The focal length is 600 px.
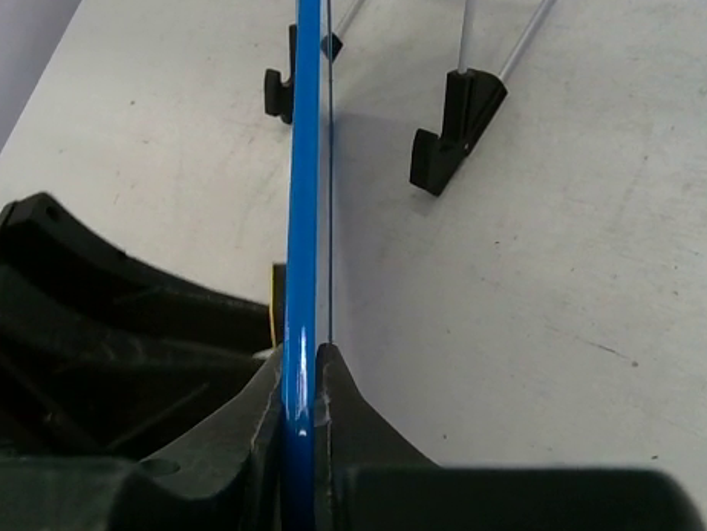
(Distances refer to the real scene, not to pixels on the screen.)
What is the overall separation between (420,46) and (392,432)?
0.350m

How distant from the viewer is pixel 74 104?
666mm

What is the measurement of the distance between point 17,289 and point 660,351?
0.821 ft

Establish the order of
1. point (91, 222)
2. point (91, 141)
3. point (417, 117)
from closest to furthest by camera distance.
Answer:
1. point (417, 117)
2. point (91, 222)
3. point (91, 141)

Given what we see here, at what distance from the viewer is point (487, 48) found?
36.5 centimetres

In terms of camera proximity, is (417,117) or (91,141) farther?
(91,141)

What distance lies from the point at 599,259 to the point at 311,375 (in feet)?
0.704

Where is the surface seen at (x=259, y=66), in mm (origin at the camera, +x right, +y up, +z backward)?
(-77, 161, -490)

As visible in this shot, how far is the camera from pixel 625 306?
0.270 metres

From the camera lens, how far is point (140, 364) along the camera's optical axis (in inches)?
8.27

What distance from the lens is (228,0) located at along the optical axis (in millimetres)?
551

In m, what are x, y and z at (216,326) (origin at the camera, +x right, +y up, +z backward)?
(-0.059, -0.026, -0.256)

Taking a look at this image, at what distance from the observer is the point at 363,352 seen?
339mm

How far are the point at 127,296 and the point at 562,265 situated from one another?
0.200 m

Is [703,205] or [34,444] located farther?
[703,205]

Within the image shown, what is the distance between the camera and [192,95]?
53.2 centimetres

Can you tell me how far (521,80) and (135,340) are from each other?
0.828 feet

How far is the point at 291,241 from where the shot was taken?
125 millimetres

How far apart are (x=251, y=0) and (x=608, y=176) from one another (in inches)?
14.49

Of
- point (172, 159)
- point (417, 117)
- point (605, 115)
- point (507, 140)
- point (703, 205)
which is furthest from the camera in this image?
point (172, 159)

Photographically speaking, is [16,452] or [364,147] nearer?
[16,452]

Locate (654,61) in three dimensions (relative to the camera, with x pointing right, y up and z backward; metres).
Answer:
(0.149, 0.100, -0.303)

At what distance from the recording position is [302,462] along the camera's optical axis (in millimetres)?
99
